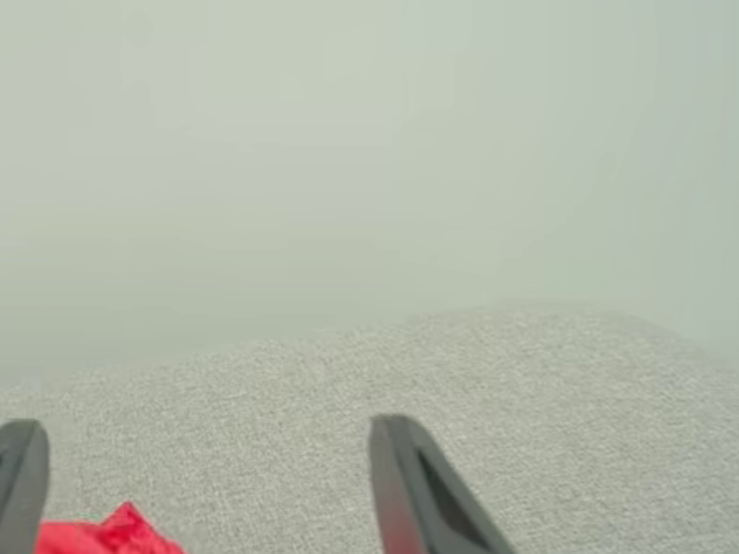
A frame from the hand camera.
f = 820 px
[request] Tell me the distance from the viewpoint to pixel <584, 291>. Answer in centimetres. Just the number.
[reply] 93
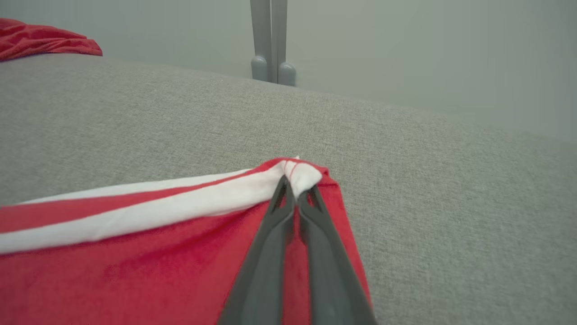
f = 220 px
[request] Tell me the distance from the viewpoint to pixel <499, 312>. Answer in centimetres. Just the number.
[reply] 11
